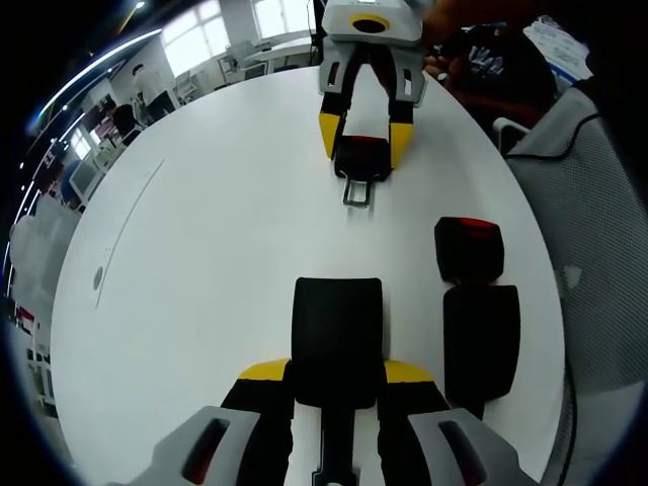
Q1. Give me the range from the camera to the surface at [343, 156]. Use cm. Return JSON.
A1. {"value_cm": 17.6}

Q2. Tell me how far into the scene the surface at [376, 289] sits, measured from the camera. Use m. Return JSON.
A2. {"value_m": 0.111}

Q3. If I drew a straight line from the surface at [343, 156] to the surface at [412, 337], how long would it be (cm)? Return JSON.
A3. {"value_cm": 15.7}

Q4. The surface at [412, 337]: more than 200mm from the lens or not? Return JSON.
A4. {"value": false}

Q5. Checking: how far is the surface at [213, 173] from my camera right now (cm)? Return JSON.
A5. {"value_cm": 22.5}

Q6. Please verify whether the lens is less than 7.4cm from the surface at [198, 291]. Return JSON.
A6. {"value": false}

